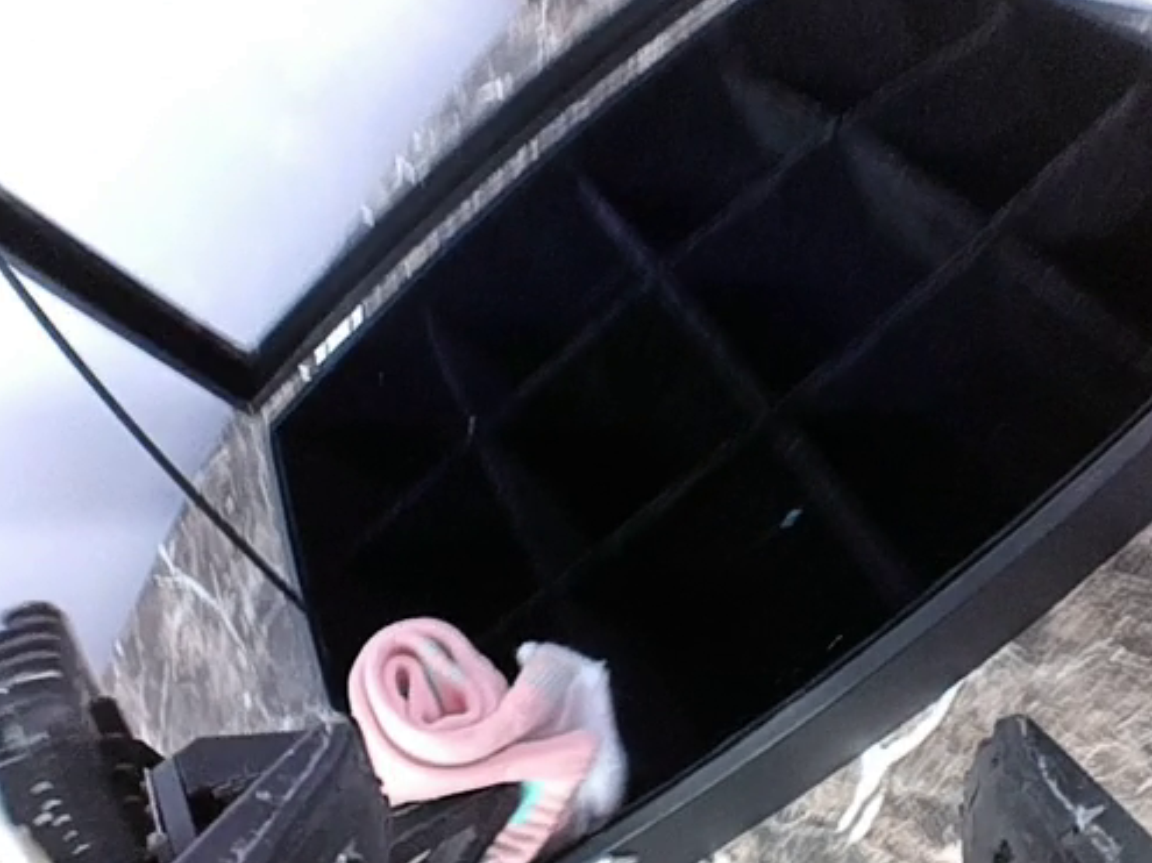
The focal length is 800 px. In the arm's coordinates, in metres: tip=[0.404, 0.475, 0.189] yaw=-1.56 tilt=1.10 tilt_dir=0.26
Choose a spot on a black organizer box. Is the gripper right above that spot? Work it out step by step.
Black organizer box: at (578, 412)
Going straight down, the gripper lands at: (931, 807)
Error right in the image ≈ -0.112 m
Error up in the image ≈ 0.146 m
Image right, in the arm's axes = (cos(yaw), sin(yaw)) = (cos(-1.56), sin(-1.56)) = (0.011, -1.000)
Image up, in the arm's axes = (-sin(yaw), cos(yaw)) = (1.000, 0.011)
Move = error right × image right + error up × image up = -0.112 × (0.011, -1.000) + 0.146 × (1.000, 0.011) = (0.145, 0.114) m
Goal = tip + move = (0.404, 0.475) + (0.145, 0.114) = (0.549, 0.589) m
Distance to move = √(0.145² + 0.114²) = 0.184 m
Lined up (within 0.02 m)? 0.184 ≥ 0.02, so no
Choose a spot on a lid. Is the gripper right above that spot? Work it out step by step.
Lid: at (240, 359)
Going straight down, the gripper lands at: (931, 807)
Error right in the image ≈ -0.250 m
Error up in the image ≈ 0.177 m
Image right, in the arm's axes = (cos(yaw), sin(yaw)) = (cos(-1.56), sin(-1.56)) = (0.011, -1.000)
Image up, in the arm's axes = (-sin(yaw), cos(yaw)) = (1.000, 0.011)
Move = error right × image right + error up × image up = -0.250 × (0.011, -1.000) + 0.177 × (1.000, 0.011) = (0.174, 0.252) m
Goal = tip + move = (0.404, 0.475) + (0.174, 0.252) = (0.578, 0.727) m
Distance to move = √(0.174² + 0.252²) = 0.306 m
Lined up (within 0.02 m)? 0.306 ≥ 0.02, so no
